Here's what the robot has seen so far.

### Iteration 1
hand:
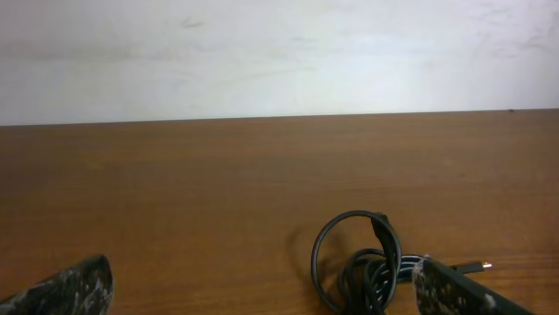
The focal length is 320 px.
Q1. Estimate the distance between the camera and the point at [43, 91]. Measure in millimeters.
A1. About 552 mm.

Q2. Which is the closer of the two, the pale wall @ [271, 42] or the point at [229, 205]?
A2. The point at [229, 205] is closest.

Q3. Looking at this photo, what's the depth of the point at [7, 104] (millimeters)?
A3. I'd say 556 mm.

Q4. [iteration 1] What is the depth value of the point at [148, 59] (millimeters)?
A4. About 551 mm from the camera.


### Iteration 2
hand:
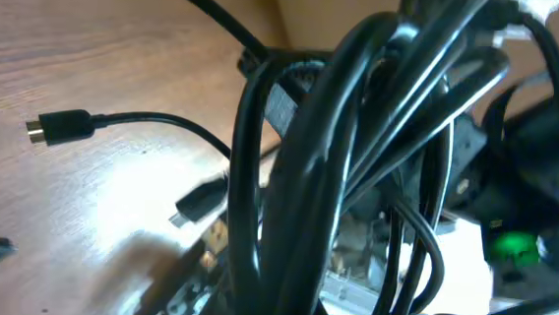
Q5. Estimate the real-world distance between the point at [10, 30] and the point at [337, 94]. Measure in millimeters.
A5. Roughly 394 mm.

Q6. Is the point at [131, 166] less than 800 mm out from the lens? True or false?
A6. True.


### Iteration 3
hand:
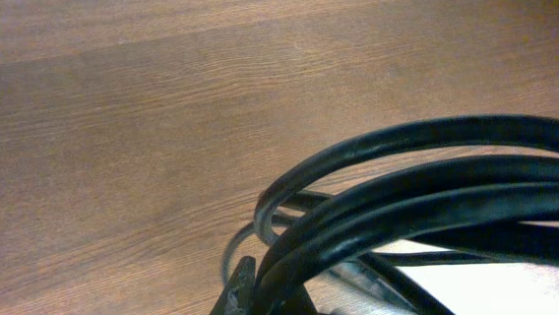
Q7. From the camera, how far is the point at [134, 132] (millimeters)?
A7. Close to 385 mm.

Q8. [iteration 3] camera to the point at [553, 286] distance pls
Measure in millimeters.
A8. Approximately 424 mm.

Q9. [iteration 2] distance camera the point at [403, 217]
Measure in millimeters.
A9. Looks like 134 mm.

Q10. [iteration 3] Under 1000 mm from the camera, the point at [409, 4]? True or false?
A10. True.

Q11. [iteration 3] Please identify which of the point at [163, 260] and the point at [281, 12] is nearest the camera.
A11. That's the point at [163, 260].

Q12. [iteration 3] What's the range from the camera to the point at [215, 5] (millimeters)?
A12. About 456 mm.

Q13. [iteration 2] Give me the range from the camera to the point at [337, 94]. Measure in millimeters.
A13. It's 69 mm away.

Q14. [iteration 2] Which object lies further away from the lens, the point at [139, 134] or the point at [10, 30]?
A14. The point at [139, 134] is more distant.

